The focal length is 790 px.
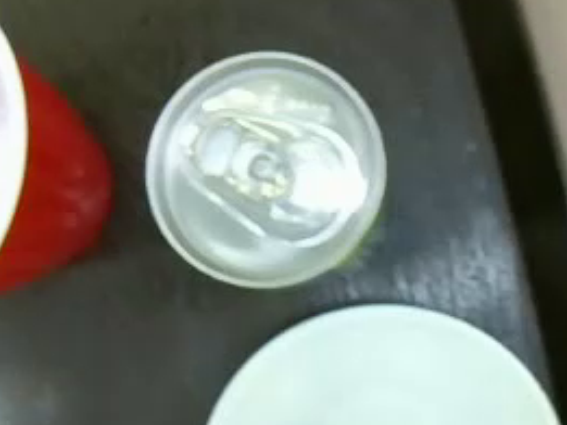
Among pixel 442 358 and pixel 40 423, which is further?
pixel 40 423

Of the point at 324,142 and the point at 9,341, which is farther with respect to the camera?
the point at 9,341

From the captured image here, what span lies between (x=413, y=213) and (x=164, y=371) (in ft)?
0.356

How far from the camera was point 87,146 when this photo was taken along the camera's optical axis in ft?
0.889

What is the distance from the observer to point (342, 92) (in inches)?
7.14

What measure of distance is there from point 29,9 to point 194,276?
126mm

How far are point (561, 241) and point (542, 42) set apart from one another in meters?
0.079

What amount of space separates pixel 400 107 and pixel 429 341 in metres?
0.105

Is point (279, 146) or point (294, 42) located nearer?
point (279, 146)

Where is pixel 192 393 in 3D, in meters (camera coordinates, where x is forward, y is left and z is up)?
(0.282, 0.034, -0.066)

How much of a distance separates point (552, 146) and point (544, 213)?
0.026 meters

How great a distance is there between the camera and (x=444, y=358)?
21.0 centimetres

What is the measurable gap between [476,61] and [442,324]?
12.0 centimetres

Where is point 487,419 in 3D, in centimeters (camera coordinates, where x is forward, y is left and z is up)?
(20.8, -5.7, -5.7)

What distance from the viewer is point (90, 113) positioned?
0.960ft

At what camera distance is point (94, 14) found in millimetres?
294

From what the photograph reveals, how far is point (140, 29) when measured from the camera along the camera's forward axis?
0.959 ft

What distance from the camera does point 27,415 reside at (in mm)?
289

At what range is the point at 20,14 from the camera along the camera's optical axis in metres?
0.297

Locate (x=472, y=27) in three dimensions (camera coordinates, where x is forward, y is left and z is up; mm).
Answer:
(287, -70, 71)

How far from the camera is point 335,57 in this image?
0.939 feet
